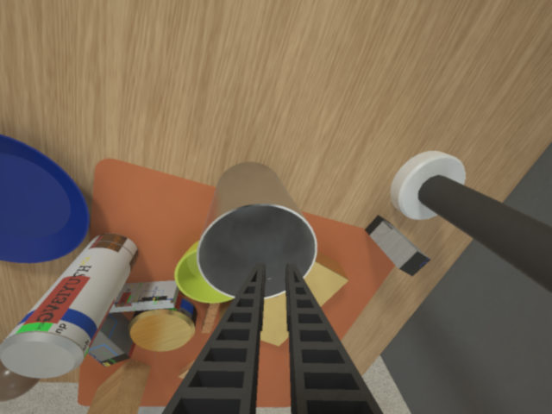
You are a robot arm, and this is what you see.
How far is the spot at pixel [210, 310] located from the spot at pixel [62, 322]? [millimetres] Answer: 183 mm.
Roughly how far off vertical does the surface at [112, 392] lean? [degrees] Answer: 1 degree.
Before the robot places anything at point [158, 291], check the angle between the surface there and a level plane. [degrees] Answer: 90 degrees.
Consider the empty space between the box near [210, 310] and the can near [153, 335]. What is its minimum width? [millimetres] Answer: 11 mm.
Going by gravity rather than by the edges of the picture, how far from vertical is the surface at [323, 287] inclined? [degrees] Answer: 90 degrees.
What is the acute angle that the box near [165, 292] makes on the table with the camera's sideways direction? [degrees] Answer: 4 degrees.
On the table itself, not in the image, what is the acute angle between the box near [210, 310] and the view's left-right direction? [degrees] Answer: 71 degrees.
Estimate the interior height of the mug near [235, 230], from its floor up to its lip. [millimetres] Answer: 110 mm.
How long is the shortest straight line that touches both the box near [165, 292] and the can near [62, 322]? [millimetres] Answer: 29 mm.
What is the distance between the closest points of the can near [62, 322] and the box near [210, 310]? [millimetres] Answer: 109 mm.
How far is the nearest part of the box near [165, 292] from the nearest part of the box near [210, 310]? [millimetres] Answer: 44 mm.
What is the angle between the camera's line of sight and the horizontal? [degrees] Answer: 61 degrees.
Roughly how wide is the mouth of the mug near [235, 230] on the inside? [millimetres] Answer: 90 mm.
